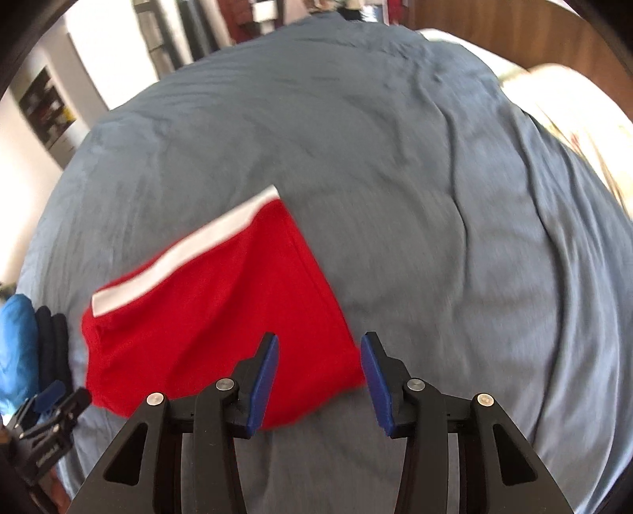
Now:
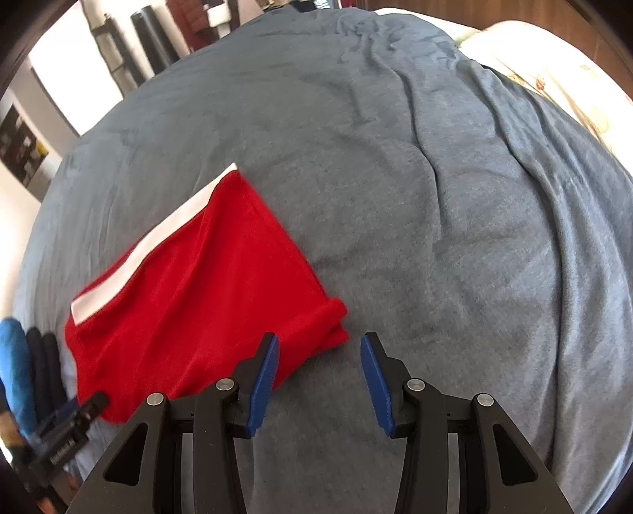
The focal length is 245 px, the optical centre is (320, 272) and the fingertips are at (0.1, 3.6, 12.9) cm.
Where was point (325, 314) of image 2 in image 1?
[349, 358]
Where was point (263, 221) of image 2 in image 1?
[300, 256]
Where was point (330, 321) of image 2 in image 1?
[353, 365]
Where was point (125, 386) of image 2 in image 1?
[142, 390]
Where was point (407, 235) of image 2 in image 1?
[431, 292]
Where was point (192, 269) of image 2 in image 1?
[226, 293]
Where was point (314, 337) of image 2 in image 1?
[341, 380]
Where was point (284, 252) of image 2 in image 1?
[319, 294]
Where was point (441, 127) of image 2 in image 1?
[477, 179]
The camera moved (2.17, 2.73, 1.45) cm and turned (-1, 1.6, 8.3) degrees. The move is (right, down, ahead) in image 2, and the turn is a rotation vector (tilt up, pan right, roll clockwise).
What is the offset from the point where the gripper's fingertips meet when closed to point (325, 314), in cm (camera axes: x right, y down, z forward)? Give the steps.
Same point in image 1: (349, 358)
Lens distortion: too large to triangulate
Depth by eye ≈ 14.1 cm
Right of the camera = (x − centre x) × depth ÷ focal length = (325 − 320) × 14.1 ÷ 245 = 0.3 cm
Down from the camera = (y − centre y) × depth ÷ focal length = (314 − 272) × 14.1 ÷ 245 = 2.4 cm
From the fingertips = (right, down, depth) − fingertips = (0.3, 2.4, 14.1) − (0.1, 3.6, 12.9) = (0.2, -1.2, 1.2) cm
Between the fingers? maybe
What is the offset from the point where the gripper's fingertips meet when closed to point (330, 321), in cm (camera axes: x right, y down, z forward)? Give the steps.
Same point in image 1: (353, 365)
Lens distortion: too large to triangulate
Depth by eye ≈ 14.1 cm
Right of the camera = (x − centre x) × depth ÷ focal length = (330 − 320) × 14.1 ÷ 245 = 0.6 cm
Down from the camera = (y − centre y) × depth ÷ focal length = (321 − 272) × 14.1 ÷ 245 = 2.8 cm
From the fingertips = (right, down, depth) − fingertips = (0.6, 2.8, 14.1) − (0.1, 3.6, 12.9) = (0.5, -0.8, 1.2) cm
Between the fingers? maybe
